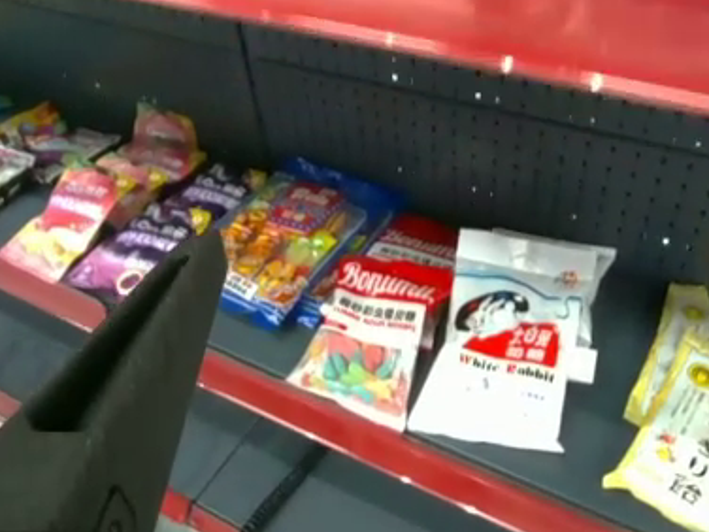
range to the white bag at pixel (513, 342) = 0.57 m
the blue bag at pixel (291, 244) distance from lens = 0.71 m
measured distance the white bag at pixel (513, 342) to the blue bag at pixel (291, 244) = 0.28 m
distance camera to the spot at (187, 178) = 0.89 m
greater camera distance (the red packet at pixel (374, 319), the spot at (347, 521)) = the spot at (347, 521)
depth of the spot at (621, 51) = 0.22 m
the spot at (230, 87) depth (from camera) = 0.82 m
